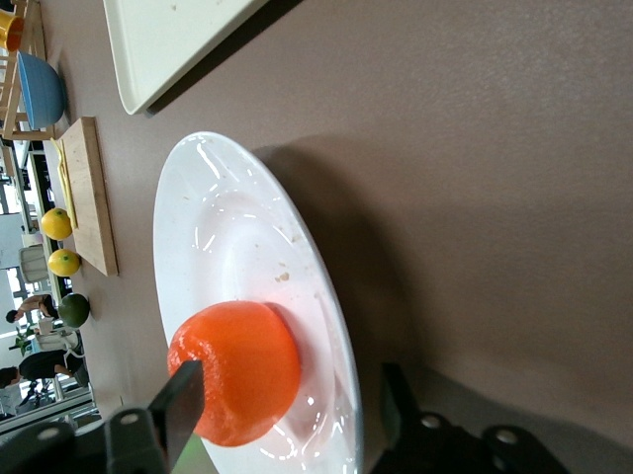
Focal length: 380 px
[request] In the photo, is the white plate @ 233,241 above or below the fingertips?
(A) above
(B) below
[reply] A
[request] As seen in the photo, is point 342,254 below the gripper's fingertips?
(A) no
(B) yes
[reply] A
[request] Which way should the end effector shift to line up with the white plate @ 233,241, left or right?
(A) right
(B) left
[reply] B
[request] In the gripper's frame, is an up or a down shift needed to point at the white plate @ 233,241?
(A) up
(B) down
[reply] A
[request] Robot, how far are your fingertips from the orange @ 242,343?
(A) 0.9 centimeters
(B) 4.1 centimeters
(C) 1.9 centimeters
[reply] B
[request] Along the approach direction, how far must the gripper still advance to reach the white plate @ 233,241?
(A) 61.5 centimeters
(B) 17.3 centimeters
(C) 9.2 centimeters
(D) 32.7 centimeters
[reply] C
